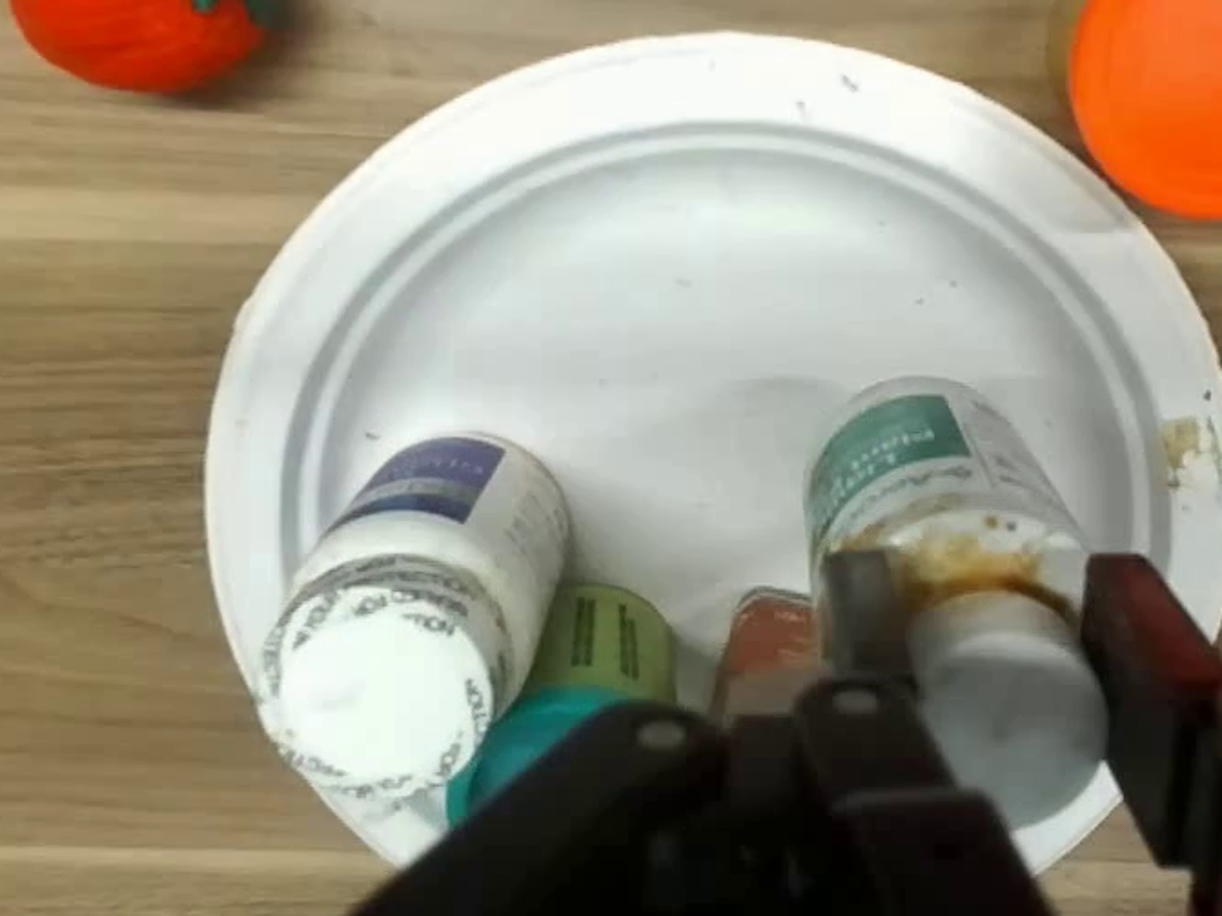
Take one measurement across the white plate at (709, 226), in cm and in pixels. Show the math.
Actual span: about 20.0 cm
Opposite edges: (209, 438), (1190, 298)
Apparent span = sqrt((1190 - 209)^2 + (438 - 298)^2) = 991 px
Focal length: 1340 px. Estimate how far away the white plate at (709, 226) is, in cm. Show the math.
Depth = focal length * actual span / apparent span = 1340 * 20.0 / 991 = 27.0 cm
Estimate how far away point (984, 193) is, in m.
0.256
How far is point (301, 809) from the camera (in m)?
0.329
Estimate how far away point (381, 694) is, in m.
0.218
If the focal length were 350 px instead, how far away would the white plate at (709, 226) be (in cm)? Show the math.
Depth = focal length * actual span / apparent span = 350 * 20.0 / 991 = 7.1 cm
